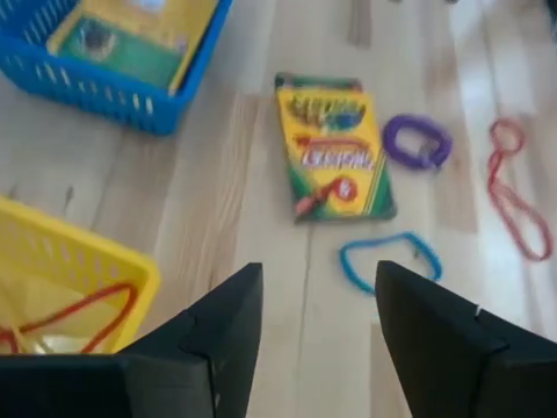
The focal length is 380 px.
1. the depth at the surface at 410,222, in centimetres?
about 26.1 centimetres
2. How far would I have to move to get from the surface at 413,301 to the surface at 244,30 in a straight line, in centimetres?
about 26.8 centimetres
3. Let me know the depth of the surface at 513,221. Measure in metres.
about 0.288 metres
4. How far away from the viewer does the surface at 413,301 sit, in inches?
about 3.2 inches
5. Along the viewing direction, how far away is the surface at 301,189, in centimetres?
about 23.6 centimetres
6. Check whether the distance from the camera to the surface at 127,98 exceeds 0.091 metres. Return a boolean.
true
